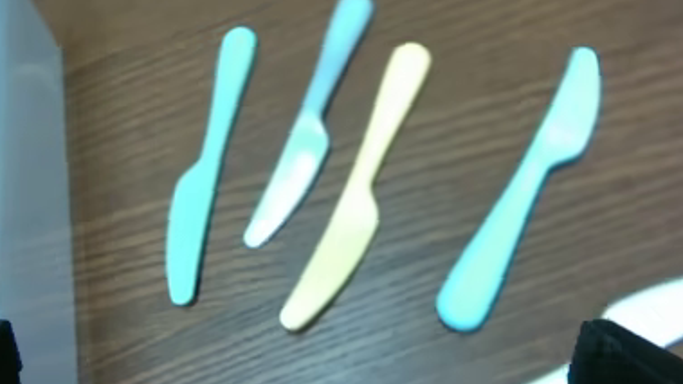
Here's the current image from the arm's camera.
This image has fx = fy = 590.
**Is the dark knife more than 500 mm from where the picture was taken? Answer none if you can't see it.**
none

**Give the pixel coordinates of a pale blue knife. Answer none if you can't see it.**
column 309, row 125

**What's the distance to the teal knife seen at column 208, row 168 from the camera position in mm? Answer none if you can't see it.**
322 mm

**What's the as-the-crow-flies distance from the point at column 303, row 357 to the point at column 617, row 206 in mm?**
164 mm

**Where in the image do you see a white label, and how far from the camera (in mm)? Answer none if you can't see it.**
none

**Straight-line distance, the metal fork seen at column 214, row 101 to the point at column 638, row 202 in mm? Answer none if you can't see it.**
none

